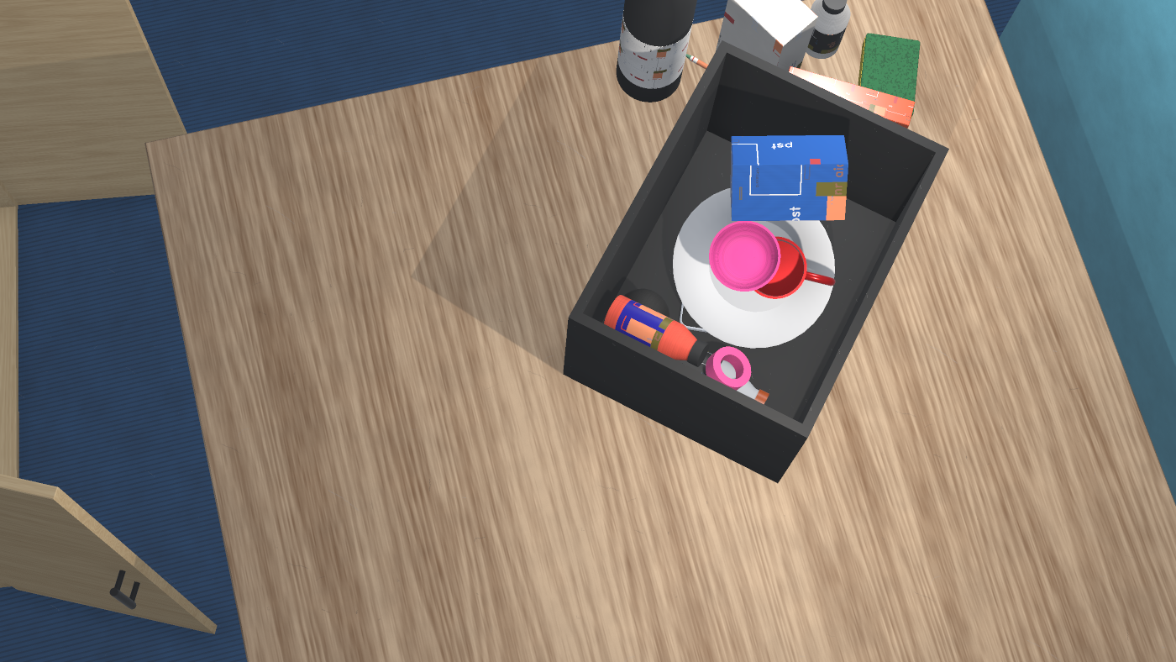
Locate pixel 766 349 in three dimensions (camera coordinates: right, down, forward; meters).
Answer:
(0.226, 0.023, 2.099)

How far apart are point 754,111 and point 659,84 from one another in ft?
0.478

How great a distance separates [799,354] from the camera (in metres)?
2.098

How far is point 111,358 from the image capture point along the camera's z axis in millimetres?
2780

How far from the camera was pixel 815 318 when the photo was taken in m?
2.049

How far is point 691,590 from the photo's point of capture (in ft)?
6.562

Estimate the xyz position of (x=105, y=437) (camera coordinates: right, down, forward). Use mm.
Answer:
(-798, 176, 2736)

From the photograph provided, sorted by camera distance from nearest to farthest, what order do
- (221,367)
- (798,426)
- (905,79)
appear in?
1. (798,426)
2. (221,367)
3. (905,79)

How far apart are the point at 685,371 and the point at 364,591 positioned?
47.8cm

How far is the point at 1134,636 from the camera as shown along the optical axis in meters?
2.005

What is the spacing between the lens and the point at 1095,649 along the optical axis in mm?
1998

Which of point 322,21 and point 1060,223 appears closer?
point 1060,223

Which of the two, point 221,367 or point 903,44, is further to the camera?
point 903,44

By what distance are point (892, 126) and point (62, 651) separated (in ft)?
5.107

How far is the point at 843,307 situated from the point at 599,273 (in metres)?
0.392

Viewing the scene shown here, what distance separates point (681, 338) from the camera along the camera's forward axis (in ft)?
6.313

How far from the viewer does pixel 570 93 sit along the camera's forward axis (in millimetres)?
2204

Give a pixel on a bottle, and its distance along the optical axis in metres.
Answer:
(828, 27), 2.159 metres
